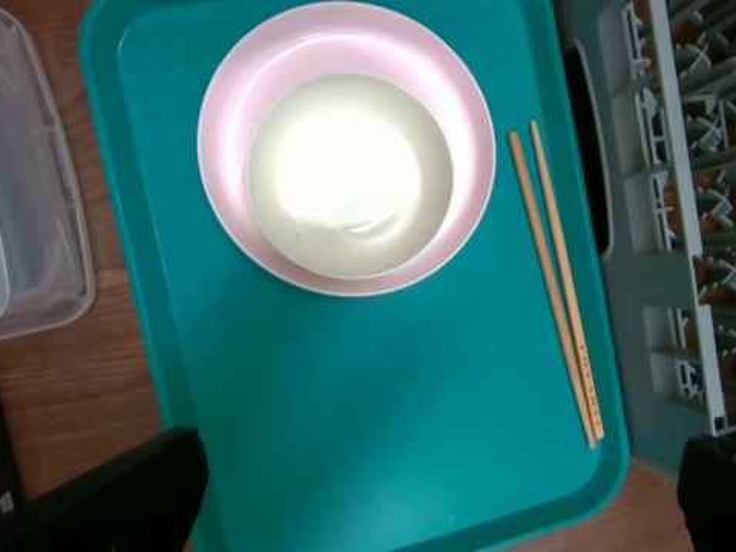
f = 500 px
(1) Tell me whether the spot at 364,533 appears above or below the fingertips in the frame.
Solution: Below
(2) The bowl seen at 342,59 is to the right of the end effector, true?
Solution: No
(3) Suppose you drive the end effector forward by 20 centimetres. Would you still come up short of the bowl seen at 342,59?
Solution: Yes
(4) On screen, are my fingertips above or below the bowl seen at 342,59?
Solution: Below
